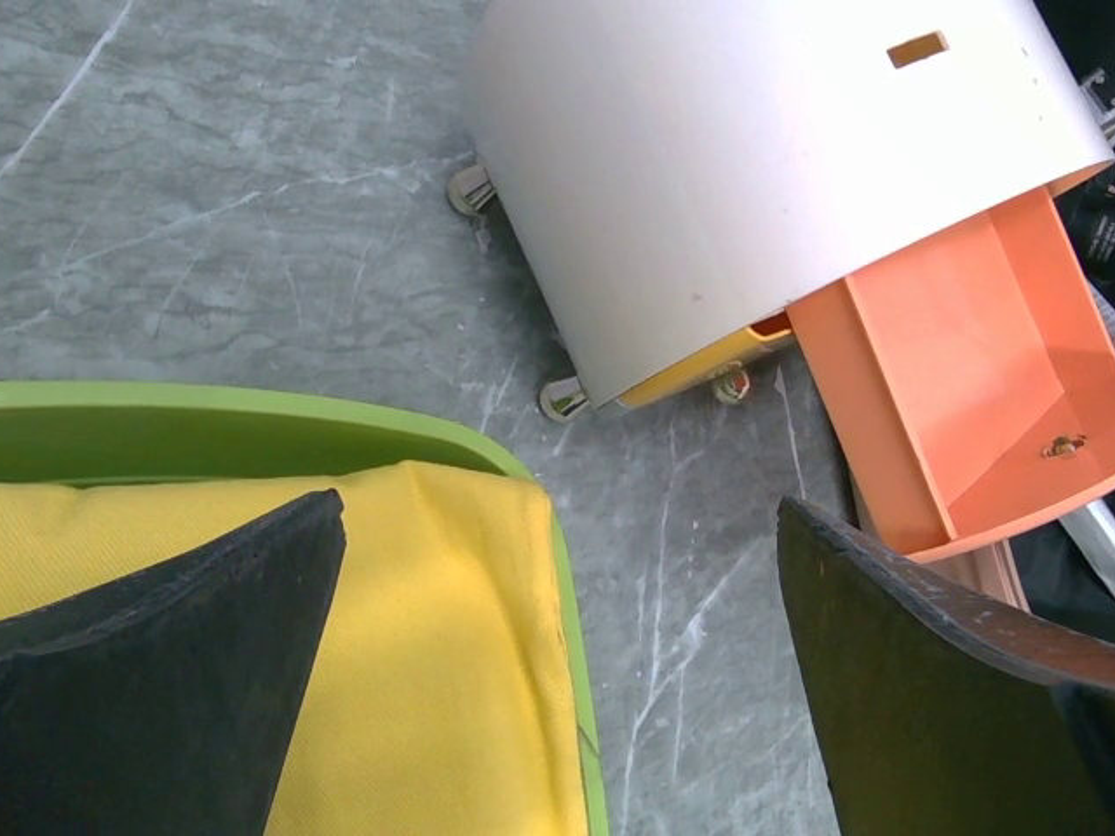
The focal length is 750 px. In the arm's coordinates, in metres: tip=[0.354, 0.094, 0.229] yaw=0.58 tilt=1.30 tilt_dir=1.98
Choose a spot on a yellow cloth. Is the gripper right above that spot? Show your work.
Yellow cloth: at (432, 753)
Where the gripper would land: (363, 592)
Error right in the picture ≈ 0.030 m
Error up in the picture ≈ -0.052 m
Picture right, in the arm's axes = (cos(yaw), sin(yaw)) = (cos(0.58), sin(0.58)) = (0.836, 0.548)
Picture up, in the arm's axes = (-sin(yaw), cos(yaw)) = (-0.548, 0.836)
Move = error right · picture right + error up · picture up = 0.030 · (0.836, 0.548) + (-0.052) · (-0.548, 0.836) = (0.054, -0.027) m
Goal = tip + move = (0.354, 0.094) + (0.054, -0.027) = (0.408, 0.067) m
Length of the move = √(0.054² + (-0.027)²) = 0.060 m
Lined up (within 0.02 m)? 0.060 ≥ 0.02, so no
